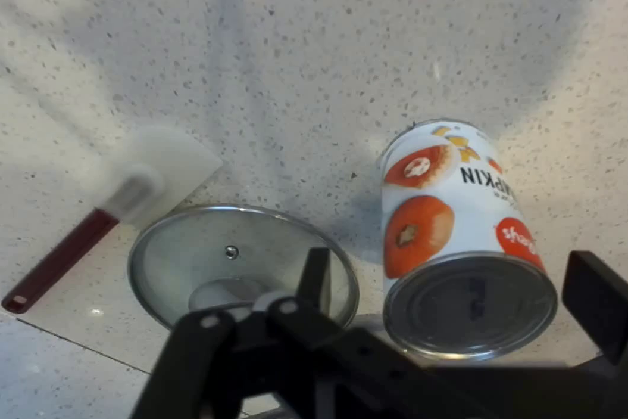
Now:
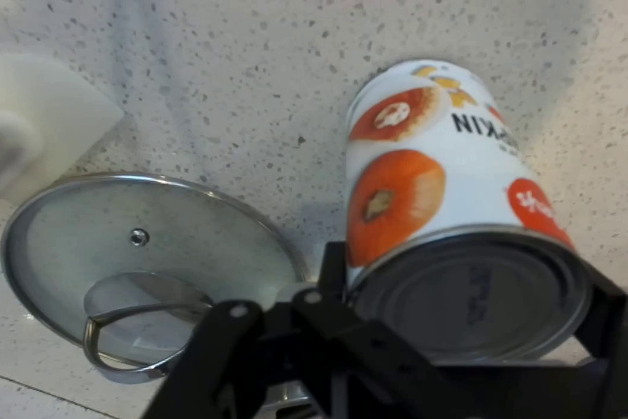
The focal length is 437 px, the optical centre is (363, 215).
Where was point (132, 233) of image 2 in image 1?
[226, 249]
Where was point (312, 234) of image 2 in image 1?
[362, 246]
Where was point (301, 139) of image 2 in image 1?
[353, 175]
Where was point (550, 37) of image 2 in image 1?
[550, 93]
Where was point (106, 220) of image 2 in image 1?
[204, 239]
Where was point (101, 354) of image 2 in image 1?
hidden
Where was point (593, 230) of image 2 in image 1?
[601, 239]
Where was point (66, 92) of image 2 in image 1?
[182, 149]
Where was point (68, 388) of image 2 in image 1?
hidden
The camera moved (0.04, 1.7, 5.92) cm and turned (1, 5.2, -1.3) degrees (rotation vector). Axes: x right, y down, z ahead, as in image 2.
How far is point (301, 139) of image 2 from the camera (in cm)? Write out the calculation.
In image 1: (353, 175)
Lens distortion: small
Corrected for the turn = (353, 175) rotated by (-1, -5.2, 1.3) degrees = (314, 182)
Parallax in y = 182 − 139 = 43 px
Pixels from centre = 182 − 215 = -33 px
Depth = (focal length × move down − pixels from centre × move ahead) ÷ parallax = (437 × 1.7 − (-33) × 5.92) ÷ 43 = (742.9 − (-195.36)) ÷ 43 = 938.26 ÷ 43 = 21.8 cm
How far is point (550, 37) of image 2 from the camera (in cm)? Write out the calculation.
In image 1: (550, 93)
Lens distortion: small
Corrected for the turn = (550, 93) rotated by (-1, -5.2, 1.3) degrees = (506, 109)
Parallax in y = 109 − 37 = 72 px
Pixels from centre = 109 − 215 = -106 px
Depth = (focal length × move down − pixels from centre × move ahead) ÷ parallax = (437 × 1.7 − (-106) × 5.92) ÷ 72 = (742.9 − (-627.52)) ÷ 72 = 1370.42 ÷ 72 = 19.0 cm
